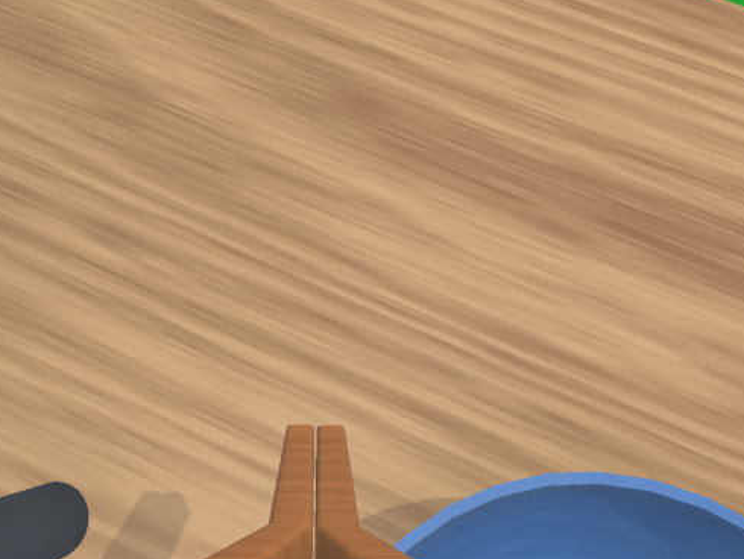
From the viewpoint of this photo, the surface at (307, 26) is twenty-seven centimetres away.
Only counting the approach direction, the surface at (453, 386) is forward of the fingertip plane by eight centimetres.
Measured along the approach axis, the fingertips are short of the surface at (220, 113) by fourteen centimetres.
